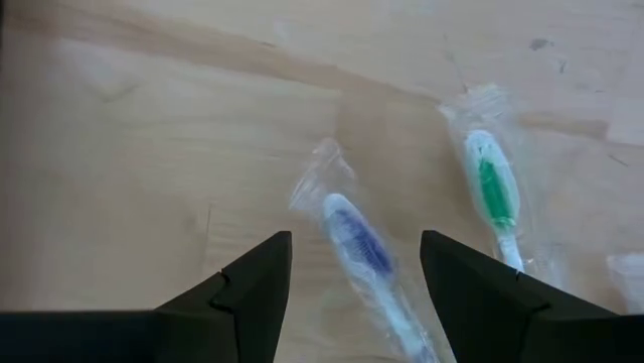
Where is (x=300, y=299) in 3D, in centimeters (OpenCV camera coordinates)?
(-0.9, 4.2, 12.0)

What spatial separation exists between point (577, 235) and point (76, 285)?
0.602 ft

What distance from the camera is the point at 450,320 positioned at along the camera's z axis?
8.5 centimetres

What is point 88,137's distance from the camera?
114mm

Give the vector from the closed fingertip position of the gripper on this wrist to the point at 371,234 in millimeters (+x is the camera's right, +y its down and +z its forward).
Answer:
(7, -2, 6)

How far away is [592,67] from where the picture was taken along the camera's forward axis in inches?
4.12

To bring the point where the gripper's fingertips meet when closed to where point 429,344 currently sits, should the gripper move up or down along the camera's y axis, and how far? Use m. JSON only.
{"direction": "down", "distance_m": 0.040}

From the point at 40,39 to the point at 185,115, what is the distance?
0.06 metres

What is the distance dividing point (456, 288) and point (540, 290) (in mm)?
20

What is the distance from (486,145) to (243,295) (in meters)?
0.09

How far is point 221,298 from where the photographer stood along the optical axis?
6.2 cm

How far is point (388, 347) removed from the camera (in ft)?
0.40

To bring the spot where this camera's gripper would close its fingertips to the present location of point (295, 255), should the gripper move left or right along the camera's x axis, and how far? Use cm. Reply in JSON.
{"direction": "left", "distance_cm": 2.1}

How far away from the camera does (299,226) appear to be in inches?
4.56

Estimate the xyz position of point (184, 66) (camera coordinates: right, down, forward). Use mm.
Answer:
(-47, -40, 109)

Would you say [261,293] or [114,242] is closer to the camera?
[261,293]

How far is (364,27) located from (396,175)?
5.0cm

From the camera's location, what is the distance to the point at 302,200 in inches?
4.51

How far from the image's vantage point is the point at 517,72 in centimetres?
10.6

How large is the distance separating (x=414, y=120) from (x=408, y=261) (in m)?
0.05

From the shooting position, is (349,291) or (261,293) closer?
(261,293)

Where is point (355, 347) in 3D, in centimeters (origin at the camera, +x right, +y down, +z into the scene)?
(1.2, 6.1, 12.2)

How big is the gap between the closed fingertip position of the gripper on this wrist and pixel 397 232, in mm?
17

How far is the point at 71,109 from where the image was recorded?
11.3cm
